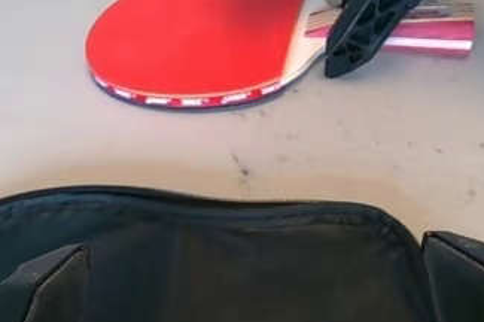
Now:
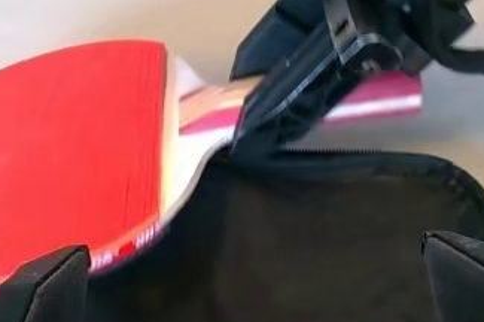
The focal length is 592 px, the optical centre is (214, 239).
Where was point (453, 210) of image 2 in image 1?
[385, 257]
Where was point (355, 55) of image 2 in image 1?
moved
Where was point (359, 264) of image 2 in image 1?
[296, 313]
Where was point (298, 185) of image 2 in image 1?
[239, 235]
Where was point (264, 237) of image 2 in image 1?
[206, 288]
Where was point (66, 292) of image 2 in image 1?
on the gripper
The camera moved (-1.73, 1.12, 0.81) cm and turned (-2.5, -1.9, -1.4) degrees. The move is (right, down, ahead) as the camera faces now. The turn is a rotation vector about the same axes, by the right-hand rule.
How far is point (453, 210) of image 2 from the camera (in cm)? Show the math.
In image 1: (385, 257)
Lens distortion: small
Without the rotation = (385, 257) rotated by (2.5, 1.9, 1.4) degrees = (406, 236)
Shift in x = 406 - 453 = -47 px
Pixels from centre = 406 - 214 = 192 px
Depth = (focal length * move right - pixels from centre * move ahead) / shift = (592 * (-1.73) - 192 * 0.81) / (-47) = (-1024.16 - 155.52) / (-47) = -1179.68 / (-47) = 25.1 cm
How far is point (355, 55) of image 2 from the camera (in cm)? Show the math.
In image 1: it moved, so can't triangulate
Depth ≈ 20.4 cm
